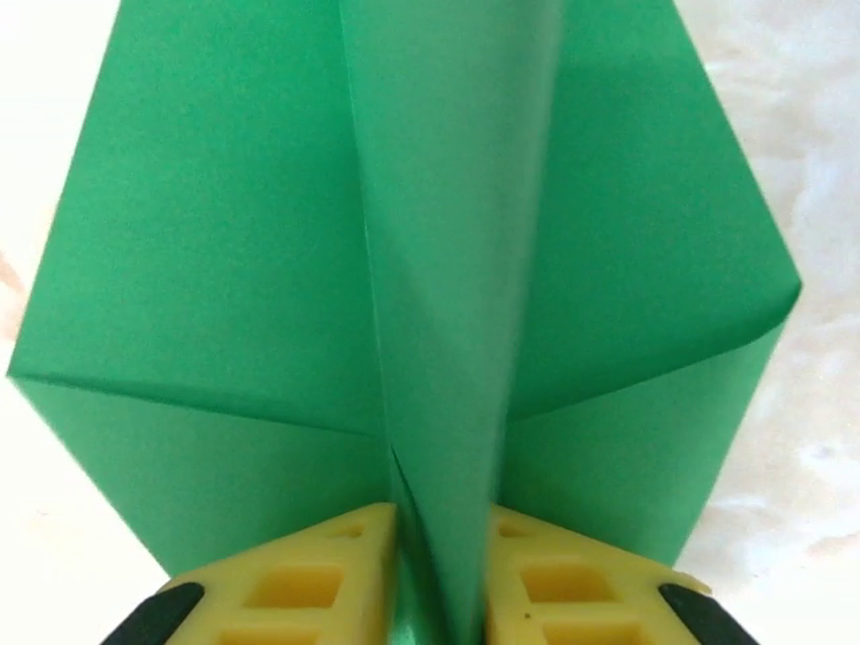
1. how far forward must the claw go to be level with the green paper @ (x=359, y=229)
0.7 inches
2. Sideways distance, fingertips to the green paper @ (x=359, y=229)?
left 0.5 inches
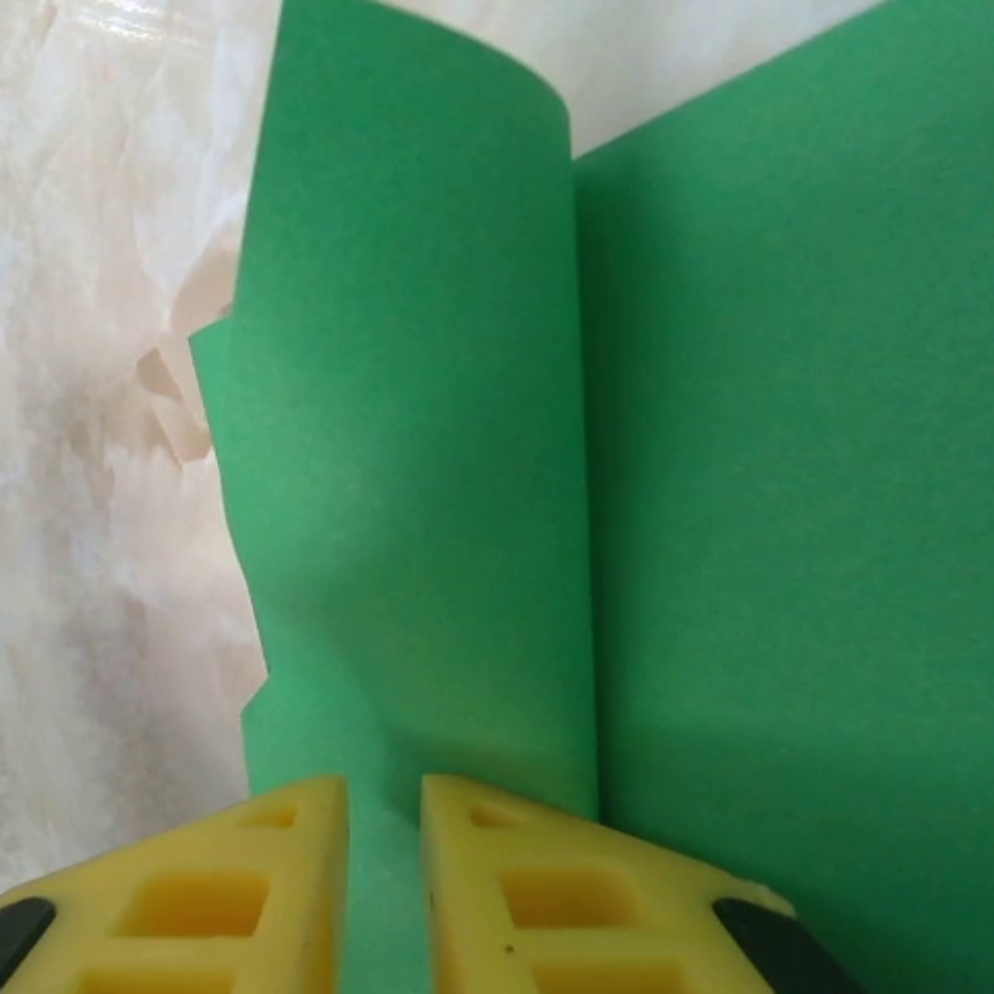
3. Sideways distance, fingertips to the green paper @ (x=812, y=247)?
right 1.2 inches
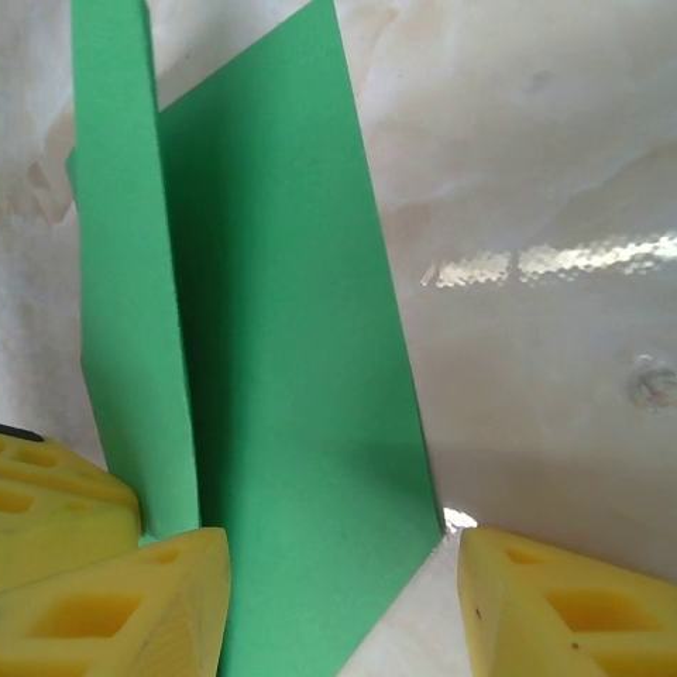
4. Sideways distance, fingertips to the green paper @ (x=133, y=358)?
left 1.8 inches
